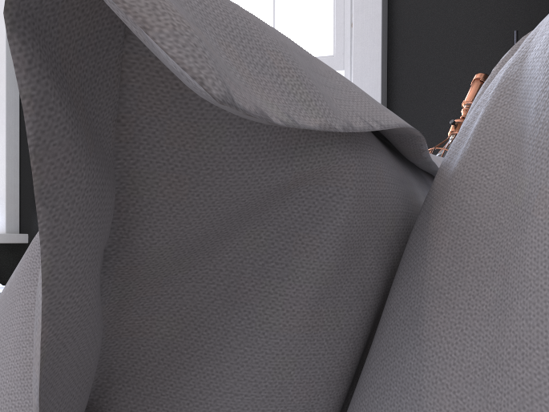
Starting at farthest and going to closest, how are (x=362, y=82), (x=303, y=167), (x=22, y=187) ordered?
(x=22, y=187) > (x=362, y=82) > (x=303, y=167)

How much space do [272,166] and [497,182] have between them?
10 cm

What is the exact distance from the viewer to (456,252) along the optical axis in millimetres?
307

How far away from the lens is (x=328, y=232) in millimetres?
323

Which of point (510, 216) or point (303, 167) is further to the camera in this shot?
point (303, 167)

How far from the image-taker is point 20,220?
5.37 m

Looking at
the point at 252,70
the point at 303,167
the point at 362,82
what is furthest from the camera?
the point at 362,82

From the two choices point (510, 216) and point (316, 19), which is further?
point (316, 19)

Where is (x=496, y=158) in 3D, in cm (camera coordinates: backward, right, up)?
(-31, 10, 2)

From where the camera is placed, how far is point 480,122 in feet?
1.10

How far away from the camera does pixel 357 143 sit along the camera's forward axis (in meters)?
0.33

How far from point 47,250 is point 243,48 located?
9 centimetres

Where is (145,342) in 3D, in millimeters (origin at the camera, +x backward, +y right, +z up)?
(-332, -60, -64)

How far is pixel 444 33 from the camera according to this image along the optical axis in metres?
4.18

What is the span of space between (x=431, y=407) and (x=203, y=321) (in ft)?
0.36

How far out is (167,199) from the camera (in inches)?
11.3

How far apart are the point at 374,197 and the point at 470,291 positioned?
0.23 feet

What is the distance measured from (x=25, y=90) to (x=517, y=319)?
0.60ft

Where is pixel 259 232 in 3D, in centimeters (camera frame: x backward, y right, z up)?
(-32, -1, -1)

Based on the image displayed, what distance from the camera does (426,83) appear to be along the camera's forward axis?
13.8 feet

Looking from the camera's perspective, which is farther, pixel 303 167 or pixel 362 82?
pixel 362 82

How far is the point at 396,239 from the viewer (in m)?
0.36

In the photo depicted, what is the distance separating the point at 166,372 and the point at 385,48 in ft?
13.5
